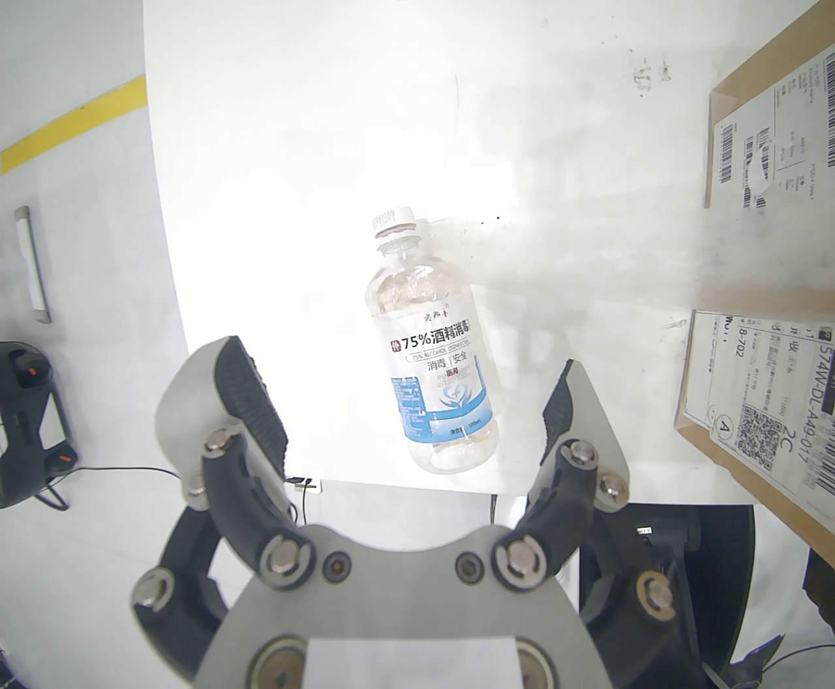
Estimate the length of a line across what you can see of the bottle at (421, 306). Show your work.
Actual span ≈ 17.8 cm
Edges: (393, 208), (468, 468)
Span in the image = √((468 - 393)² + (468 - 208)²) = 271 px
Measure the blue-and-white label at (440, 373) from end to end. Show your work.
Actual span ≈ 9.0 cm
Edges: (422, 304), (457, 438)
Span in the image = √((457 - 422)² + (438 - 304)²) = 138 px
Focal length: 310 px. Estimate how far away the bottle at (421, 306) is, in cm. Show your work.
Distance from the camera = focal length · actual span / span in the image = 310 · 17.8 / 271 = 20.4 cm
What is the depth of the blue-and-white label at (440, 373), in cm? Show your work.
Distance from the camera = focal length · actual span / span in the image = 310 · 9.0 / 138 = 20.2 cm
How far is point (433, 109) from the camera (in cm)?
21.8
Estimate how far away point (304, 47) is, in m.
0.225
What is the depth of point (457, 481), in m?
0.278
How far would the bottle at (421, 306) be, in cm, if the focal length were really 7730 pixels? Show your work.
Distance from the camera = focal length · actual span / span in the image = 7730 · 17.8 / 271 = 507.7 cm
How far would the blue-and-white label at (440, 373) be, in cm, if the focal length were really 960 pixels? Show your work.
Distance from the camera = focal length · actual span / span in the image = 960 · 9.0 / 138 = 62.6 cm
